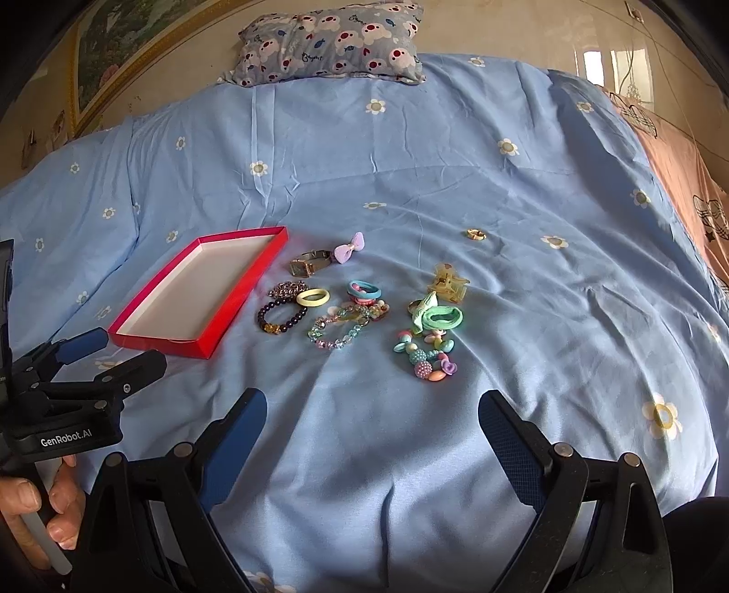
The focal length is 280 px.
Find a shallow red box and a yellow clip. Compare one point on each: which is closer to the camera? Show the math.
Shallow red box: at (236, 291), depth ≈ 31.7 cm
Yellow clip: at (448, 284), depth ≈ 26.6 cm
Comparison: 26.6 < 31.7
Answer: yellow clip
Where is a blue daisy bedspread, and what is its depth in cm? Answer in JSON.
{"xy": [410, 159], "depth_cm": 54.8}
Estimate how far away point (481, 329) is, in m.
0.225
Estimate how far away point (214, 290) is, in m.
0.369
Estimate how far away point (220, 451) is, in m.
0.067
